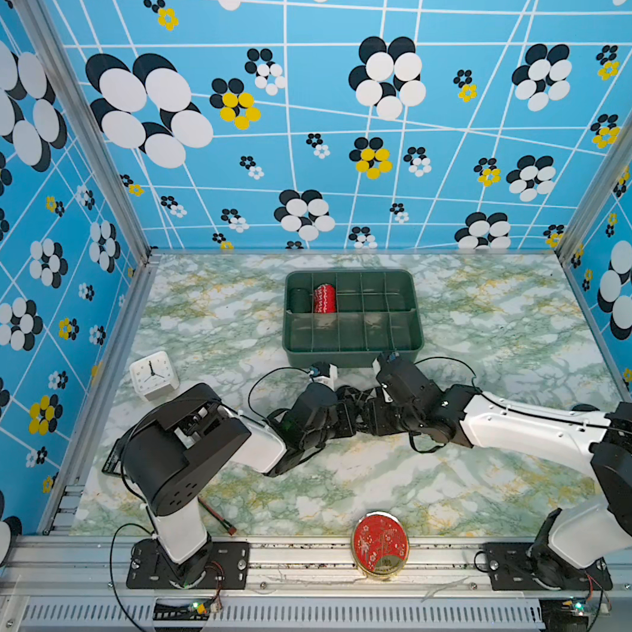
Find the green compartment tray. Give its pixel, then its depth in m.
(323, 313), 1.031 m
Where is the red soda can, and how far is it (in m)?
(326, 298), 1.049 m
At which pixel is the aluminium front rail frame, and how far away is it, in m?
(60, 583), 0.740 m
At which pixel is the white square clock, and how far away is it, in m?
(151, 375), 0.957 m
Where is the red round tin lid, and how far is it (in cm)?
(382, 545), 74.0 cm
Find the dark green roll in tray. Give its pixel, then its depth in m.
(301, 298), 1.049 m
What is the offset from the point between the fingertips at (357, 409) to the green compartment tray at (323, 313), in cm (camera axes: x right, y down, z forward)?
-7.2, -19.7, 10.8
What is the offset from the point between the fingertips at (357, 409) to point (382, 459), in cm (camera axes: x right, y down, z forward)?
4.5, 8.5, -5.3
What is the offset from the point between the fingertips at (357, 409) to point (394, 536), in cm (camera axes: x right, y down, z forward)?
5.0, 16.9, -17.6
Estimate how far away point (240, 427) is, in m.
0.511
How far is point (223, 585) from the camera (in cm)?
72.9
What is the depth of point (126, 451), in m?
0.487
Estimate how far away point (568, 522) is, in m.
0.615
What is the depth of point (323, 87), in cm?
92.4
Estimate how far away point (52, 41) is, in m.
0.816
